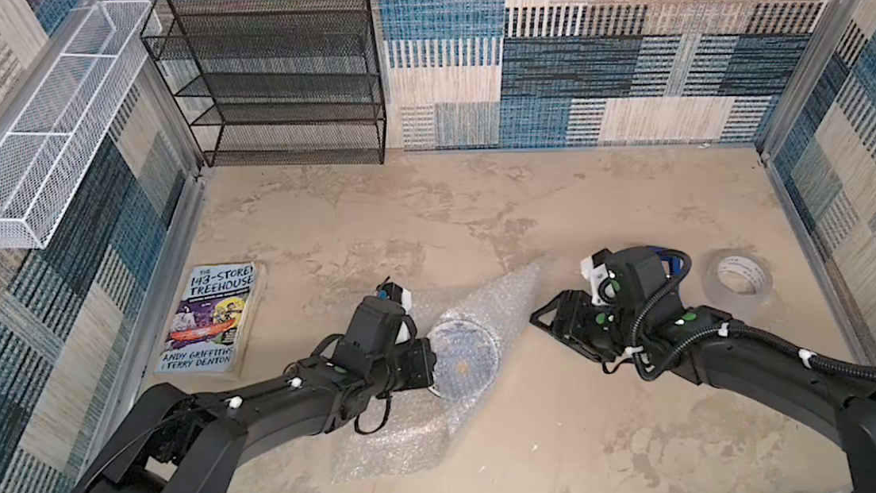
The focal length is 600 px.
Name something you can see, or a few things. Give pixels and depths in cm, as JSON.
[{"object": "colourful treehouse book", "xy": [213, 303], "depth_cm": 99.2}, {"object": "white wire mesh basket", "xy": [28, 183], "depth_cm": 72.9}, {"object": "black wire shelf rack", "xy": [260, 74], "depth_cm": 112.1}]
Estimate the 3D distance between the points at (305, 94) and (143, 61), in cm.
31.4
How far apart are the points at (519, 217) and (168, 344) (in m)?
0.633
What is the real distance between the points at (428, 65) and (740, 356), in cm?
75.0
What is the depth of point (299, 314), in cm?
101.0
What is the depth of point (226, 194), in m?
1.163
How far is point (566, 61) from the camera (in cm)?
111.6
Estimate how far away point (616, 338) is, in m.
0.758
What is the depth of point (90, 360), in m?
0.919
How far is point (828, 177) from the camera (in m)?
1.087
